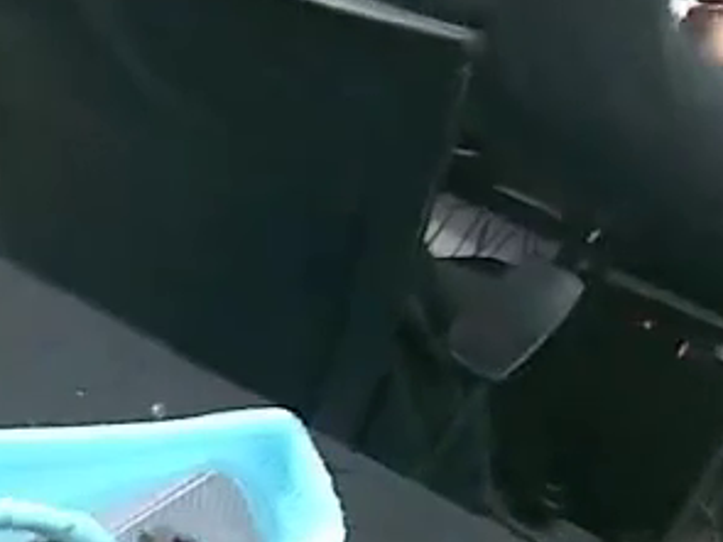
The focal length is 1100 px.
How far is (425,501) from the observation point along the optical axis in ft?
1.550

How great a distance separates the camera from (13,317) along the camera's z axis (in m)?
0.495

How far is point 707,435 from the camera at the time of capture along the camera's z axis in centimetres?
139.2

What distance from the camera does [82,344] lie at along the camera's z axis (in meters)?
0.493

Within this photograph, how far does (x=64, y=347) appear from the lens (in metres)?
0.488

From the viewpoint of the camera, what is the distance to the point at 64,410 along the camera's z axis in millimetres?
450

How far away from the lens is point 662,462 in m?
1.425

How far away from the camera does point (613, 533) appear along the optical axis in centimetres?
151.3

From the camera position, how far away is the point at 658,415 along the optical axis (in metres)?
1.405
